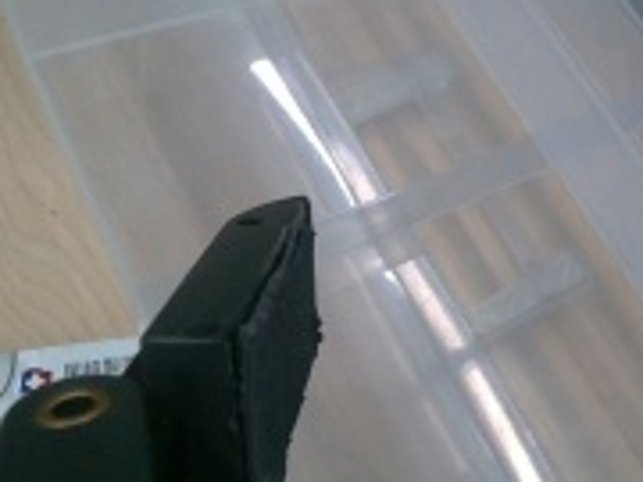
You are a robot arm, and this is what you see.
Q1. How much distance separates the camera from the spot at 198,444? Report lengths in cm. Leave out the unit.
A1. 7.1

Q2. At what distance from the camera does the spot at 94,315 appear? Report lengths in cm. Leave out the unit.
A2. 29.6

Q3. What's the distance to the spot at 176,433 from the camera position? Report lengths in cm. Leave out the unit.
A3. 7.2

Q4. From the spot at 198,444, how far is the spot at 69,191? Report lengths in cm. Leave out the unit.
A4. 26.1

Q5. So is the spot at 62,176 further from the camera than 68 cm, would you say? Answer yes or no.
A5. no

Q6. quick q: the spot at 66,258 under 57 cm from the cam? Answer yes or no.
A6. yes

